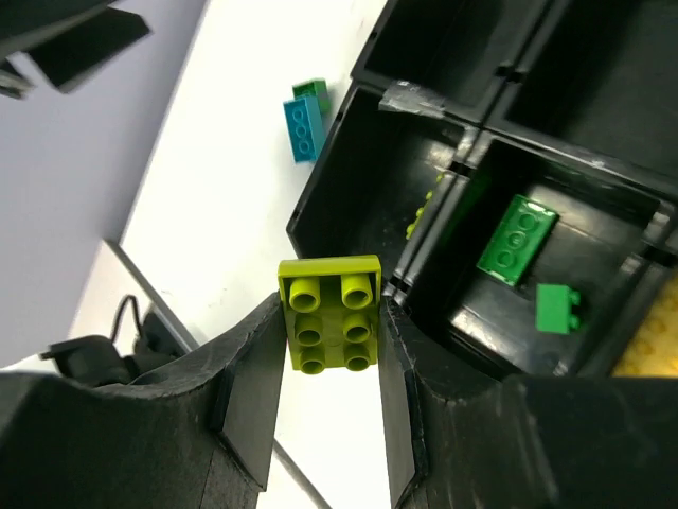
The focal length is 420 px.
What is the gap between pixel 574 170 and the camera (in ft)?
0.77

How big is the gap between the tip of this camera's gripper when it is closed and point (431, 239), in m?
0.15

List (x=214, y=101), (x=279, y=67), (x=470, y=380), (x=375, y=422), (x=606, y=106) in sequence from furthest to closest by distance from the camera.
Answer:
(x=214, y=101), (x=279, y=67), (x=375, y=422), (x=606, y=106), (x=470, y=380)

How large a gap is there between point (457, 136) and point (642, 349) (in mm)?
191

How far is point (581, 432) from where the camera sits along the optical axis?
3.1 centimetres

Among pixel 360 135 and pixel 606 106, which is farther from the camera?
pixel 360 135

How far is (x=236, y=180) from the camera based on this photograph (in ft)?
1.73

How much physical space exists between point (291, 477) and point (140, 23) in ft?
1.42

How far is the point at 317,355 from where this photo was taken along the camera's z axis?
150 mm

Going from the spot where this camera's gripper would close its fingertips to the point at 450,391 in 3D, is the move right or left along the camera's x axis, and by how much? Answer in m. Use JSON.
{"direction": "right", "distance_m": 0.022}

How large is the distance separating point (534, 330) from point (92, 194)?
26.87 inches

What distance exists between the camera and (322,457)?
41.8 cm

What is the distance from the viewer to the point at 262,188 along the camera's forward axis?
49.8cm

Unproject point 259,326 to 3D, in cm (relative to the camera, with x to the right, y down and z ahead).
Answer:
(-2.3, 1.9, 11.0)

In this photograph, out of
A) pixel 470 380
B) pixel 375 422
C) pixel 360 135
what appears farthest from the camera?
pixel 375 422

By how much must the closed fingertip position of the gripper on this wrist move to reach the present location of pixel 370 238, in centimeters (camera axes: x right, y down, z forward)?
(2.7, -3.2, 25.3)

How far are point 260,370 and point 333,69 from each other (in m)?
0.41

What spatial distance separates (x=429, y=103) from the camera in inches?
11.10

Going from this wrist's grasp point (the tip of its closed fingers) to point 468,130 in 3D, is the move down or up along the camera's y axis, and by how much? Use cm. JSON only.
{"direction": "up", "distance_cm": 9.8}

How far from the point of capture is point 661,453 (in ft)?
0.10

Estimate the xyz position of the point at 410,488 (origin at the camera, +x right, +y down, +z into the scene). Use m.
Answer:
(0.011, 0.041, 0.072)

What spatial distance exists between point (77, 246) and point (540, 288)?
0.73 metres

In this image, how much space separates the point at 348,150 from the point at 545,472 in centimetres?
33.9

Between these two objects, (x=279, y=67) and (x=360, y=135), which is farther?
(x=279, y=67)

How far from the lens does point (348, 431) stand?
402 mm

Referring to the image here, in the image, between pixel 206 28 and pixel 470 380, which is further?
pixel 206 28

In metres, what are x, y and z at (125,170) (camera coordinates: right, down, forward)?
(-0.370, -0.137, 0.690)
